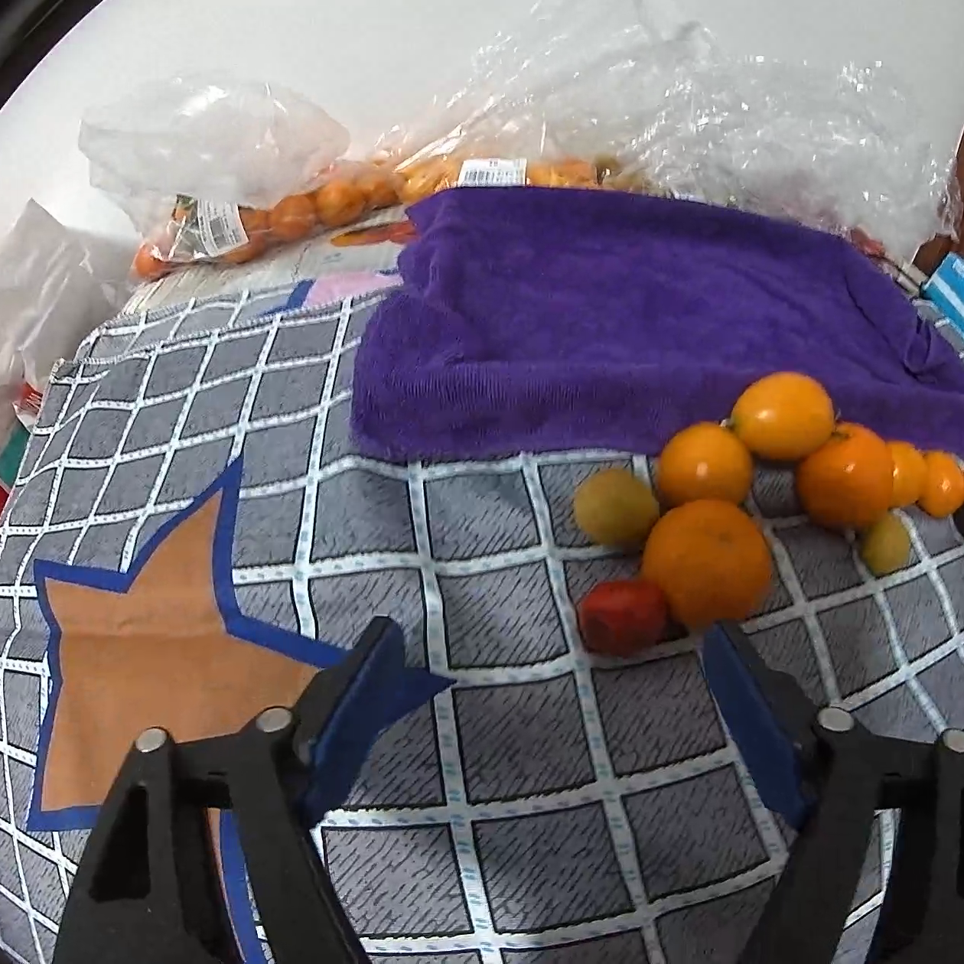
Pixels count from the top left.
Q1. Which one is physically more compact, the big orange @ column 705, row 562 or the red fruit @ column 621, row 616?
A1. the red fruit

Q2. The red fruit @ column 621, row 616 is the target. Does the purple towel @ column 639, row 321 need to go farther from the camera or closer to it to reach it? Answer with one word.
A2. closer

Q3. left or right: which way should the big orange @ column 705, row 562 move to be centred horizontally in the shot?
A3. left

Q4. Tell me: right or left, which way does the purple towel @ column 639, row 321 have to move to be centred across the width of the photo?
A4. left

Q5. Which vertical direction in the image is the big orange @ column 705, row 562 from the purple towel @ column 639, row 321? Answer up or down.
A5. down

Q6. To get the purple towel @ column 639, row 321 over to the big orange @ column 705, row 562, would it have to move closer to the camera or farther from the camera?
A6. closer

